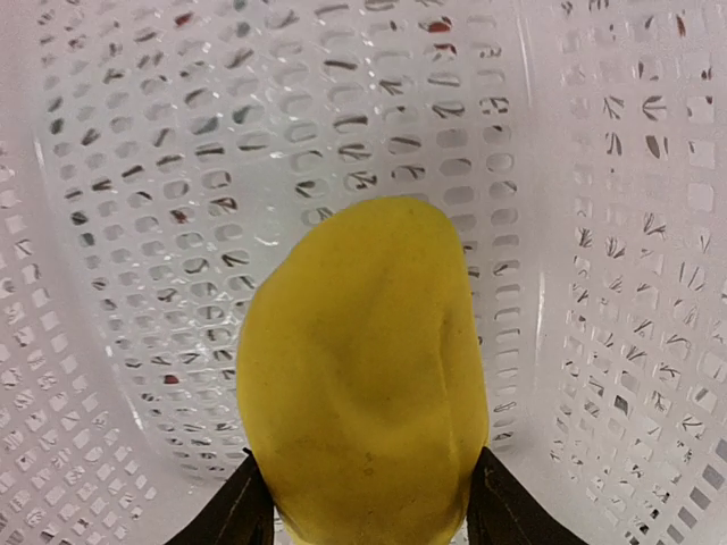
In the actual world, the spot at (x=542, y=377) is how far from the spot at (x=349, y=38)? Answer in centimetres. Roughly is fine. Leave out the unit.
16
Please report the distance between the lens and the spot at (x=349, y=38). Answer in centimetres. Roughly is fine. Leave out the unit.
11
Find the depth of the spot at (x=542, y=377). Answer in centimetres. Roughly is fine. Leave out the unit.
16
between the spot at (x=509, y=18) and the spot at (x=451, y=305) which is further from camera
spot at (x=509, y=18)
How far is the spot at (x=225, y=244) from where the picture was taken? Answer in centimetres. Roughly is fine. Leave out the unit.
13
